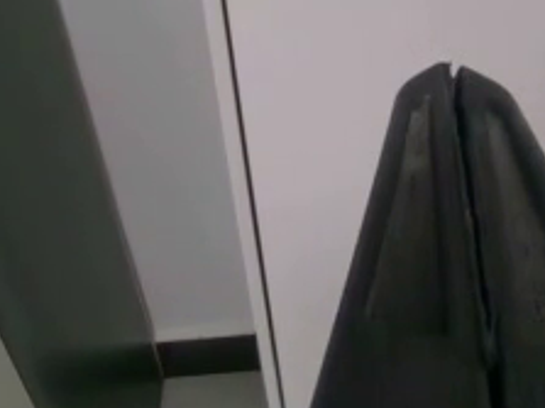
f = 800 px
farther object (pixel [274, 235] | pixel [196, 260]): Pixel [196, 260].
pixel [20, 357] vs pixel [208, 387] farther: Pixel [208, 387].
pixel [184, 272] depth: 98.4 centimeters.
